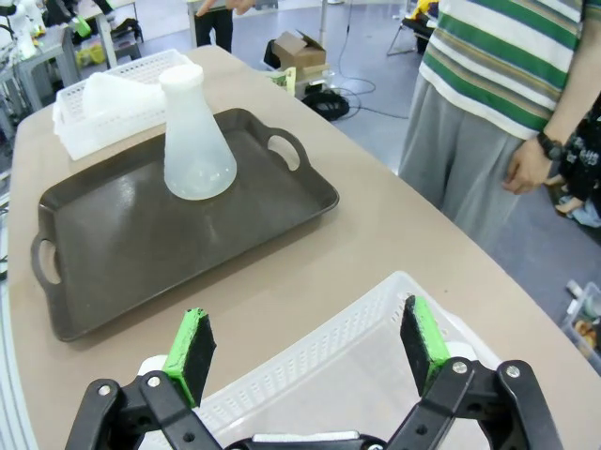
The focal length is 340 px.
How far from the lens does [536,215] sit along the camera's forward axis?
1.653 metres

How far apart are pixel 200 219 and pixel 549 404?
491mm

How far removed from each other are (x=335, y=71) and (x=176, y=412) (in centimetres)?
300.1

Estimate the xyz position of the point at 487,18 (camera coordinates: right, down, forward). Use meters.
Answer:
(0.346, -0.401, 0.473)

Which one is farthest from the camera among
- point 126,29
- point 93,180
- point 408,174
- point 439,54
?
point 126,29

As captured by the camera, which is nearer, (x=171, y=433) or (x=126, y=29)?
(x=171, y=433)

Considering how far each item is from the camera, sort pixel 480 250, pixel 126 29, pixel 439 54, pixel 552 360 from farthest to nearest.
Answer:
1. pixel 126 29
2. pixel 439 54
3. pixel 480 250
4. pixel 552 360

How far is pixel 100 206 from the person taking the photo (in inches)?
17.56

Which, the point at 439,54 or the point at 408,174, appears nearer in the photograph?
the point at 439,54

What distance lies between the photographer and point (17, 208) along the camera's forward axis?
0.449 meters

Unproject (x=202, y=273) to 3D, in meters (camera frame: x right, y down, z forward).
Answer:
(-0.109, 0.043, 0.361)

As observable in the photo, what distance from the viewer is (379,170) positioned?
1.672ft

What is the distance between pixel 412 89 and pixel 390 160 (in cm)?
107.4

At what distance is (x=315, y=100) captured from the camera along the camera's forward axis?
7.362 ft

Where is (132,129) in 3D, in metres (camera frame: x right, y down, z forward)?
(-0.308, -0.190, 0.551)

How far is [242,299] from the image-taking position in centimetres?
36.7

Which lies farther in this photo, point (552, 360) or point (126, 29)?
point (126, 29)

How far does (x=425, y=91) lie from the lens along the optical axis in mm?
723

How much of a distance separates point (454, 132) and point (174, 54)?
66.7 centimetres

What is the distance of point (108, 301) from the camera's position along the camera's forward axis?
1.151 ft

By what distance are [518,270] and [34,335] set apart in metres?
1.771

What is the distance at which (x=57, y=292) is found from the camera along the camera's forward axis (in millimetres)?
343

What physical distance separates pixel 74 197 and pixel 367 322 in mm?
469
